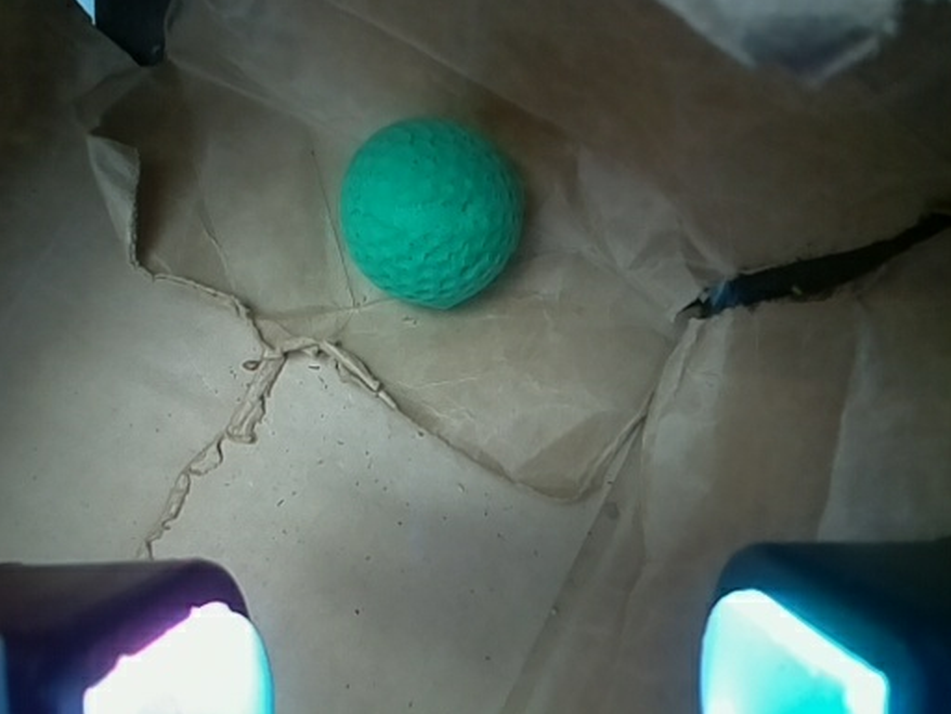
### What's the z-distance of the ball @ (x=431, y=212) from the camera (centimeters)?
12.1 cm

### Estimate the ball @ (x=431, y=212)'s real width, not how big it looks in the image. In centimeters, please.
3.9 cm

